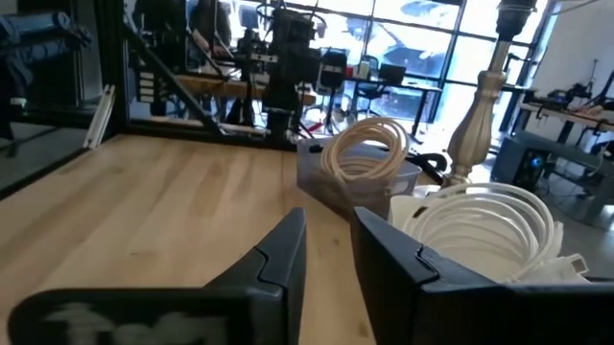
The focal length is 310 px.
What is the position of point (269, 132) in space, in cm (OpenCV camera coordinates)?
(-8.9, -9.4, 77.3)

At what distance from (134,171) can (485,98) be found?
577mm

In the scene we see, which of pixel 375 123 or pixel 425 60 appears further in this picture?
pixel 425 60

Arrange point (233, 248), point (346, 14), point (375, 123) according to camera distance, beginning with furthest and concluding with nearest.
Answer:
point (346, 14) > point (375, 123) > point (233, 248)

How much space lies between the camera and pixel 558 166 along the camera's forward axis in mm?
3359

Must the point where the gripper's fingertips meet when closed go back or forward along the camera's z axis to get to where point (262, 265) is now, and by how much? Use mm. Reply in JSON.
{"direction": "back", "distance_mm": 43}

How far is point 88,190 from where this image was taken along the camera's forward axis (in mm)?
460

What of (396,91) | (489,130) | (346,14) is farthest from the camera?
(396,91)

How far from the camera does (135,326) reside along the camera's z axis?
36 mm

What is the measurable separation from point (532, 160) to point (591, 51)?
4.875 feet

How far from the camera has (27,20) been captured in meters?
0.720

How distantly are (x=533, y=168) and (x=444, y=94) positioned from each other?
1.752 meters

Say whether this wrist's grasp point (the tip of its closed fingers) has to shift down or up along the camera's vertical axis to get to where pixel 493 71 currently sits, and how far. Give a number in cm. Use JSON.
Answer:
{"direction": "up", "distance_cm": 16.1}

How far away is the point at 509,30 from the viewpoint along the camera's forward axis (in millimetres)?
427

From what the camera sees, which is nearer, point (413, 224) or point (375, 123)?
point (413, 224)

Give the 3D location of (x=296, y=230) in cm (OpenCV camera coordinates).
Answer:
(-0.2, 1.6, 8.7)

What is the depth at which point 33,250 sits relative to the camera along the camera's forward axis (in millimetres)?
329

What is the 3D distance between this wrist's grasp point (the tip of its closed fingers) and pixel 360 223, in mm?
13

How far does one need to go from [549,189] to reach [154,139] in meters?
3.959

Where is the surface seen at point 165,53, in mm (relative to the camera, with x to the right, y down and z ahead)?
(-852, -718, 1897)

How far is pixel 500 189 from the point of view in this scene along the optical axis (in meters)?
0.350

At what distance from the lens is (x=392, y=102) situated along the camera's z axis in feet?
15.253

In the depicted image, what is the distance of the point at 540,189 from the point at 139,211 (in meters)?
4.000

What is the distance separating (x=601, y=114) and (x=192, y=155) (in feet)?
12.907

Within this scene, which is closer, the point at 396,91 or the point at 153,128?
the point at 153,128

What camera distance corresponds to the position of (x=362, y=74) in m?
4.399

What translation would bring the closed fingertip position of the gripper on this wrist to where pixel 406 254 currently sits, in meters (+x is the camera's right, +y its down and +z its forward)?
(0.013, 0.001, -0.036)
